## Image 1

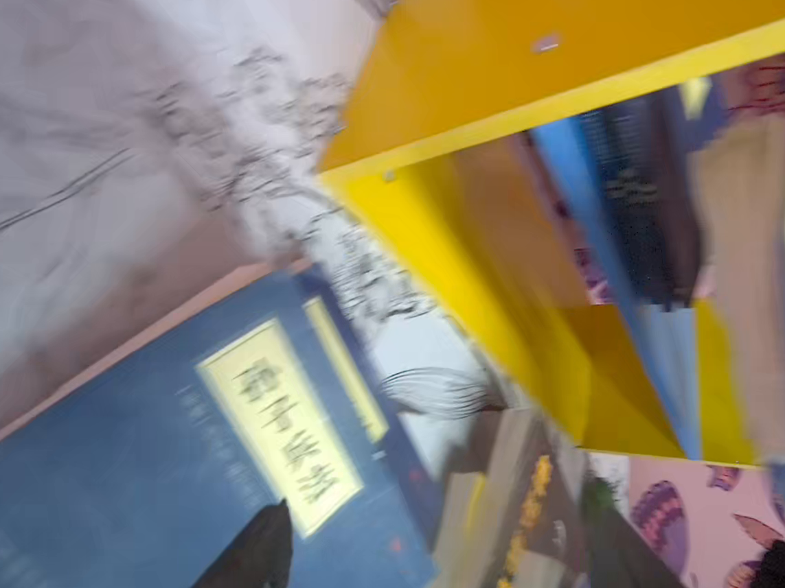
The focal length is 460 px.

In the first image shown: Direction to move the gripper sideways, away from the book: right.
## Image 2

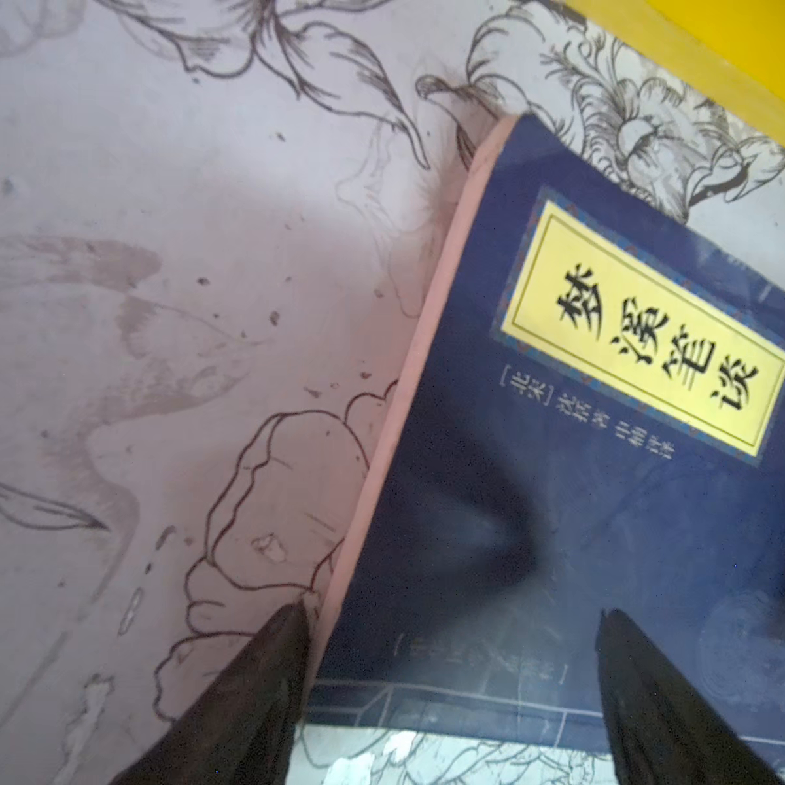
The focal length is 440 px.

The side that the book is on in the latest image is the right.
